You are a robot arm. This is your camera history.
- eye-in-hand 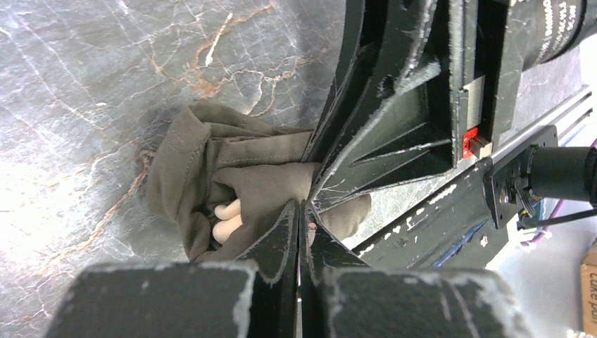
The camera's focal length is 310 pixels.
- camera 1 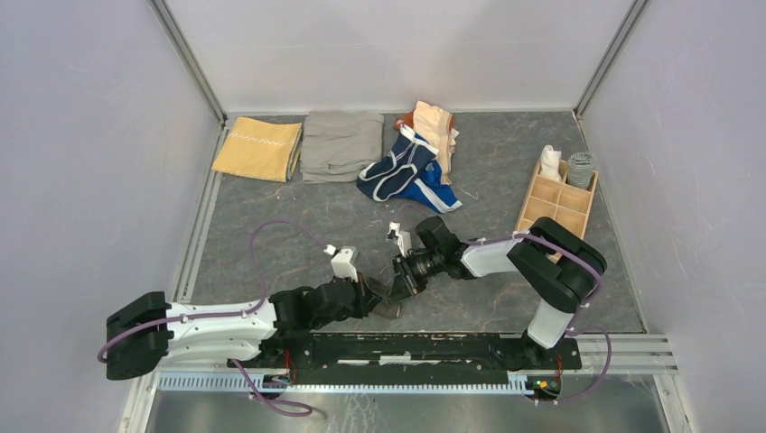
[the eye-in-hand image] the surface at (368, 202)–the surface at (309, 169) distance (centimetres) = 4.7
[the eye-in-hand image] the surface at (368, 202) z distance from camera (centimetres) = 18.0
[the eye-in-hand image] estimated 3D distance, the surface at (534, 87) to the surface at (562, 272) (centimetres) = 31.2
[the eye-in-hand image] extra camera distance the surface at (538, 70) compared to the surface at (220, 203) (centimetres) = 24.4
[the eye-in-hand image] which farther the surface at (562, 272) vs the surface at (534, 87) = surface at (562, 272)
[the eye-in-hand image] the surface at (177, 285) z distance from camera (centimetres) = 3.3
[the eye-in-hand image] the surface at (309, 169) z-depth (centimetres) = 15.7
